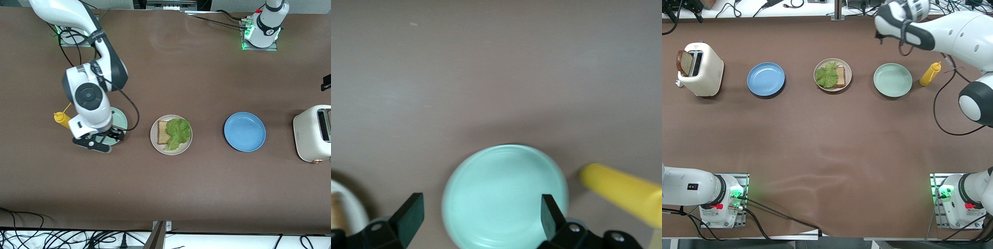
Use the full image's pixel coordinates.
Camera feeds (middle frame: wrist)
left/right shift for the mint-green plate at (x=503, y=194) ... right 0.9 inches
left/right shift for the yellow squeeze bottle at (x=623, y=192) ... right 7.1 inches
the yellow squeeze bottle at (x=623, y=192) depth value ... 10.5 inches
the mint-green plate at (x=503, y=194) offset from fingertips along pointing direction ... 6.9 inches
